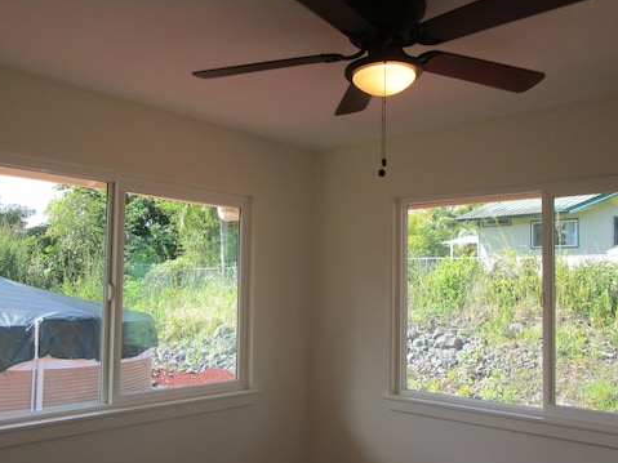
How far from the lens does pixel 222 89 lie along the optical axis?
2797 millimetres

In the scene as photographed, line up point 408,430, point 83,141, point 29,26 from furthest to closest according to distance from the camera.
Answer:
point 408,430 > point 83,141 > point 29,26

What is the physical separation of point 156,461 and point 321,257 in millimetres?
1701

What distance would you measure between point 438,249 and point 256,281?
1.18 metres

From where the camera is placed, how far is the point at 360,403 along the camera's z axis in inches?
143

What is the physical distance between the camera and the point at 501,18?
156 cm

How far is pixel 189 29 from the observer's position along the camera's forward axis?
7.00 feet

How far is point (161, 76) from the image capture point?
2.64m

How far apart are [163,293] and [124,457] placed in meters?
0.90

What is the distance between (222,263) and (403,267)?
1155mm

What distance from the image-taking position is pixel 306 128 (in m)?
3.45

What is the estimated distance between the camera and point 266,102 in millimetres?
2987

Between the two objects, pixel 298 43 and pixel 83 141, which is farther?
pixel 83 141

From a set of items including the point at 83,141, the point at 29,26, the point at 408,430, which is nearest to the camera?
the point at 29,26

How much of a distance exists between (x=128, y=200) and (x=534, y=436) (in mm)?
2505

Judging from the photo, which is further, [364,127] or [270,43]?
[364,127]

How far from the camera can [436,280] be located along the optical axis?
347 centimetres

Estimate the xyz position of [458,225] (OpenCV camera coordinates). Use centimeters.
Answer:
(91, -4, 341)

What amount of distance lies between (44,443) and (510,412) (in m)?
2.37

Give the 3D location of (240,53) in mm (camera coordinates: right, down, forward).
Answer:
(-281, -731, 2344)

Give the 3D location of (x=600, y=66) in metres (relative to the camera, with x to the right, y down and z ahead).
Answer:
(1.25, -0.71, 2.43)

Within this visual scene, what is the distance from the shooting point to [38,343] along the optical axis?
268 cm

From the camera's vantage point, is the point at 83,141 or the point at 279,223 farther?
the point at 279,223
